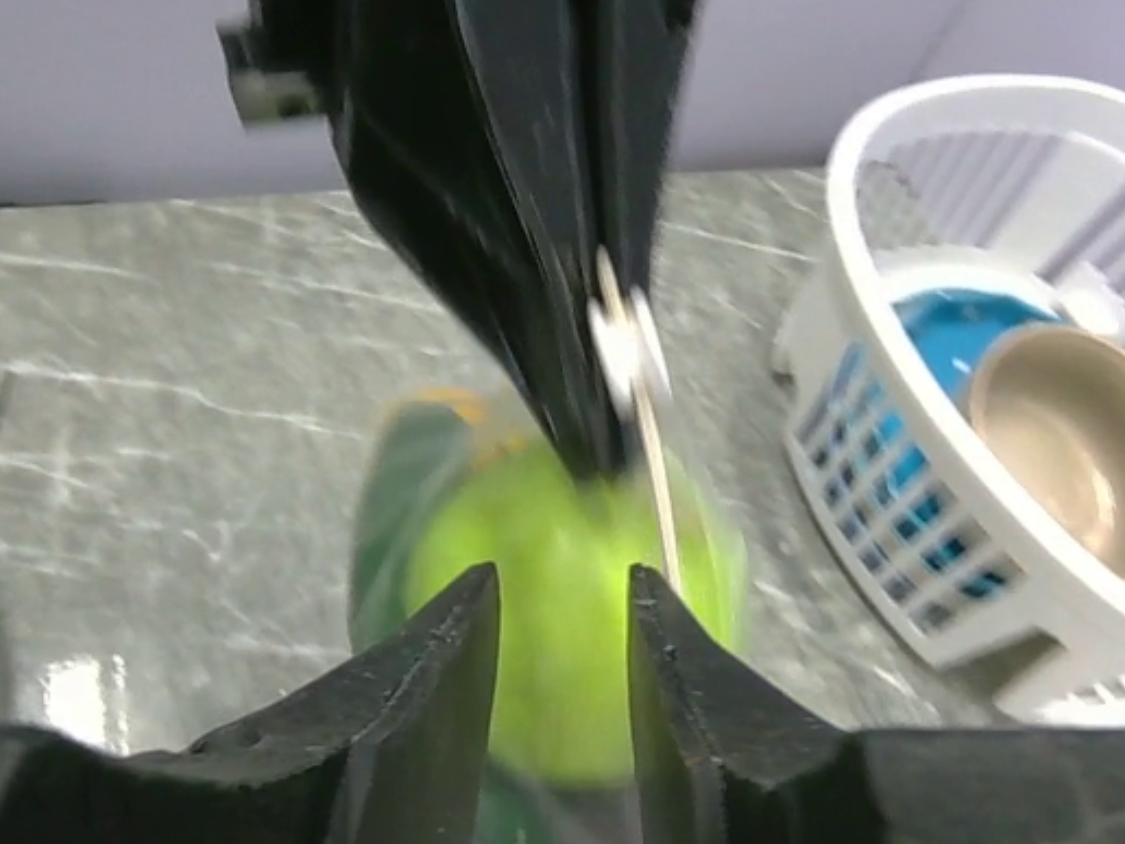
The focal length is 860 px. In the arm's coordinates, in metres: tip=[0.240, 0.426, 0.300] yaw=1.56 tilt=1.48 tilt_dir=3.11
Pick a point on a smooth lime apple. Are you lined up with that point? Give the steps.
Smooth lime apple: pixel (561, 539)
Going straight down, the gripper lands at: (539, 634)
Error right in the image: about 0.002 m
Error up in the image: about 0.016 m
Image right, in the arm's axes = (cos(yaw), sin(yaw)) = (cos(1.56), sin(1.56)) = (0.011, 1.000)
Image up, in the arm's axes = (-sin(yaw), cos(yaw)) = (-1.000, 0.011)
Move = error right * image right + error up * image up = 0.002 * (0.011, 1.000) + 0.016 * (-1.000, 0.011) = (-0.016, 0.002) m
New position = tip + move = (0.240, 0.426) + (-0.016, 0.002) = (0.224, 0.428) m
Distance to move = sqrt((-0.016)^2 + 0.002^2) = 0.016 m
Lined up (within 0.02 m)? 0.016 < 0.02, so yes
